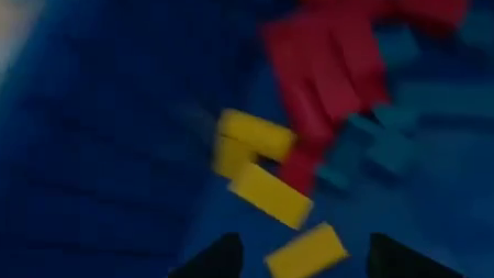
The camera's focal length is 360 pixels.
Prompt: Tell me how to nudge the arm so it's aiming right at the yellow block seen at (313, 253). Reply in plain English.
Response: Move 2.0 centimetres right and 9.5 centimetres down to align with the yellow block seen at (313, 253).

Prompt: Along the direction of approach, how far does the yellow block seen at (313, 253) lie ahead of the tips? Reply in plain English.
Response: 15.8 centimetres ahead.

